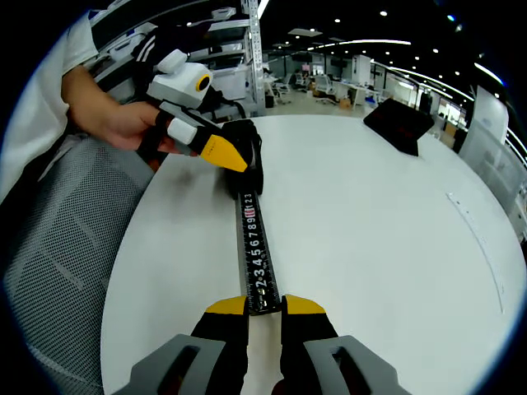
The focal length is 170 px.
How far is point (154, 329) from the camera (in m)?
0.10
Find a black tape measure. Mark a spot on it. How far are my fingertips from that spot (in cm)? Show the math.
Where the fingertips would meet: at (271, 289), depth ≈ 12.5 cm
Black tape measure: at (260, 281), depth ≈ 12.1 cm
Ahead = object depth − fingertip depth = 12.1 − 12.5 = -0.4 cm
Right of the fingertips ≈ -0.8 cm
Down from the fingertips ≈ -0.8 cm
Total distance = √(ahead² + right² + down²) = √((-0.4)² + (-0.8)² + (-0.8)²) = 1.2 cm
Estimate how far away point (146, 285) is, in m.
0.14
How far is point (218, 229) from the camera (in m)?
0.18
